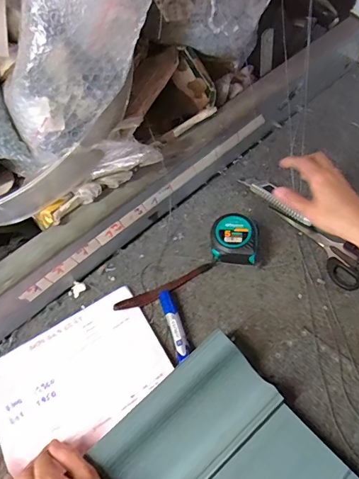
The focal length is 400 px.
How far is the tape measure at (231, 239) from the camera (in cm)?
53.6
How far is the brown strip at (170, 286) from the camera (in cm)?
51.8
